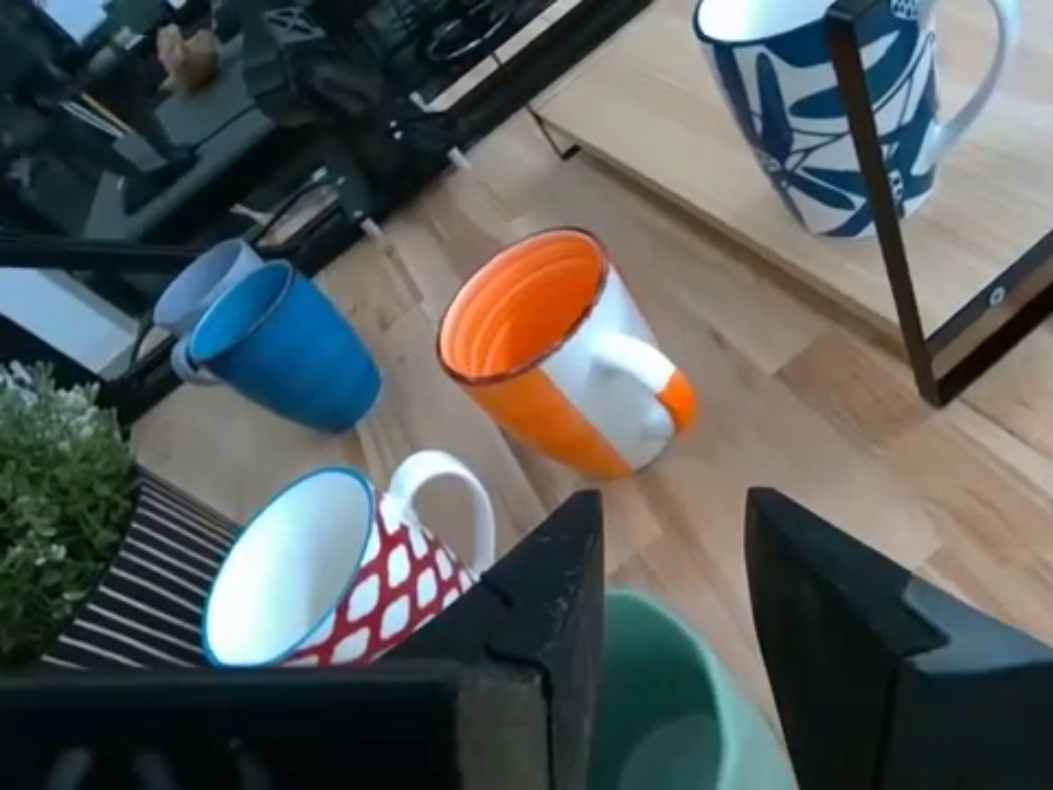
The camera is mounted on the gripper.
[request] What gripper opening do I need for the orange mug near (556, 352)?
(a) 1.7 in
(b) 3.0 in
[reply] b
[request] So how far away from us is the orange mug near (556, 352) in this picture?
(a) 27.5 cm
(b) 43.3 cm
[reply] a
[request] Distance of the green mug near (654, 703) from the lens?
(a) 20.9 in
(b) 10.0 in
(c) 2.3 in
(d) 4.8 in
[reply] b
